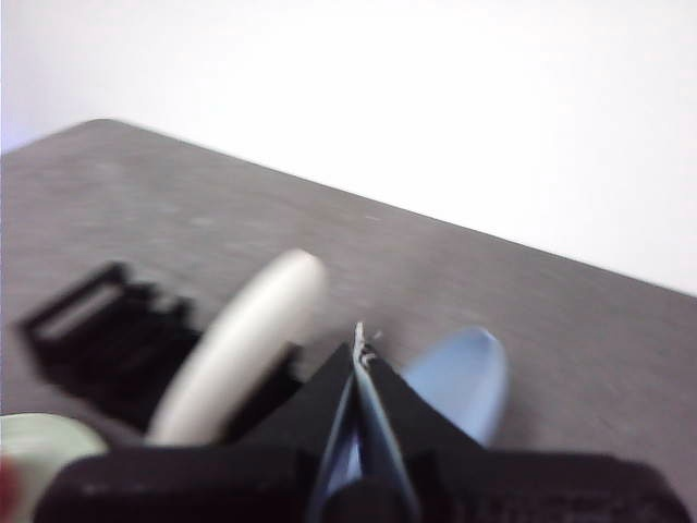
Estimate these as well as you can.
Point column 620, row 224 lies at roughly 66 cm from the camera.
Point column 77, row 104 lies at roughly 103 cm from the camera.
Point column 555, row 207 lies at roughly 69 cm from the camera.
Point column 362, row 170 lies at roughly 81 cm from the camera.
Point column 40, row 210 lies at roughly 74 cm from the camera.
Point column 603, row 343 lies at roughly 59 cm from the camera.
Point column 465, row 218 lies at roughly 77 cm from the camera.
